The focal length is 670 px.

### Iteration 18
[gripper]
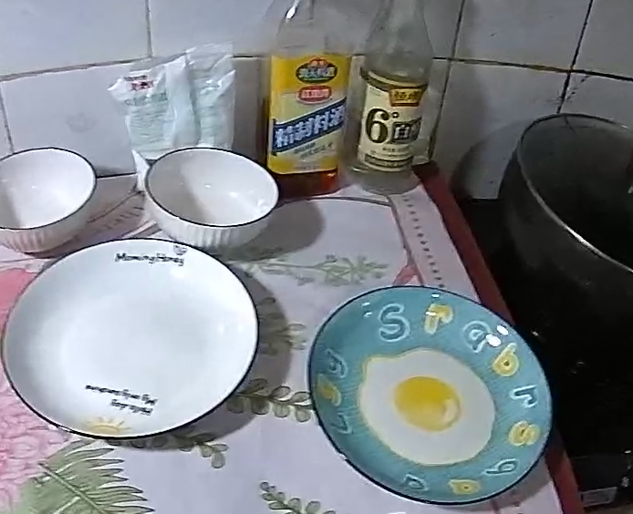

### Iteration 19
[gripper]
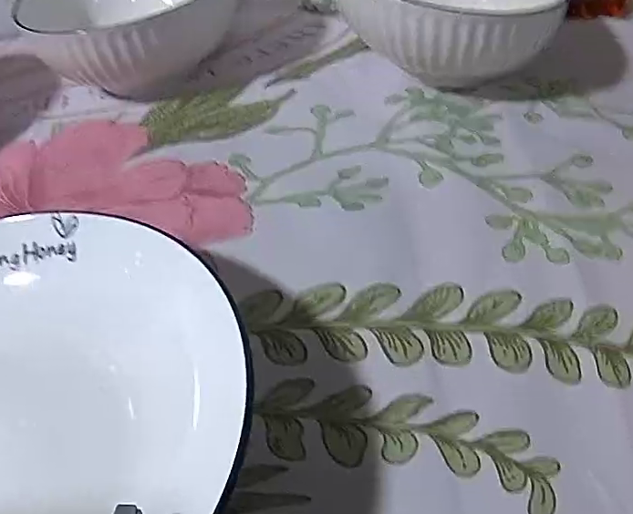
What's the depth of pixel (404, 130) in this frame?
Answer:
~306 mm
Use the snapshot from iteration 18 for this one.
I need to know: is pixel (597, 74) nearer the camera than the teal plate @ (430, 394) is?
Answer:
nope
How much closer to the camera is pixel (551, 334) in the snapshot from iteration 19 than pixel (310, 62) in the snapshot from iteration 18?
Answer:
365 mm
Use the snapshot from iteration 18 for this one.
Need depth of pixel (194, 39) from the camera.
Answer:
~614 mm
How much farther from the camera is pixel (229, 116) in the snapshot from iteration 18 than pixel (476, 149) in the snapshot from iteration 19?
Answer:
350 mm
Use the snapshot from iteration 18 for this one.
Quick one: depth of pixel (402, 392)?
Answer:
~534 mm
